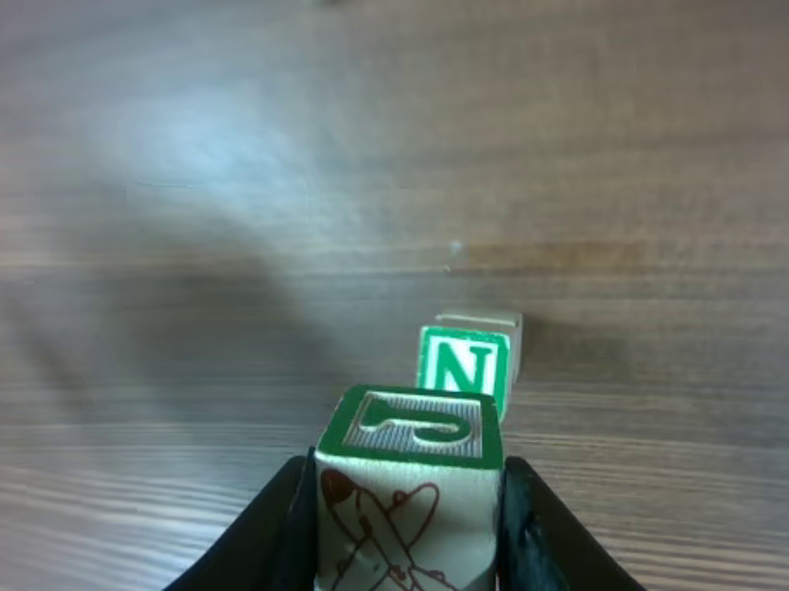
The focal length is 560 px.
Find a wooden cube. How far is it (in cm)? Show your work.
Position in the image: (408, 454)
Opposite edges: (318, 488), (498, 488)
Span in pixels = 498 - 318 = 180 px
Actual span ≈ 2.8 cm
Distance = focal length · actual span / span in pixels = 560 · 2.8 / 180 = 8.7 cm
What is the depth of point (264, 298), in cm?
30.3
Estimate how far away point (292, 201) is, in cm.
29.8
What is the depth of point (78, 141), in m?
0.333
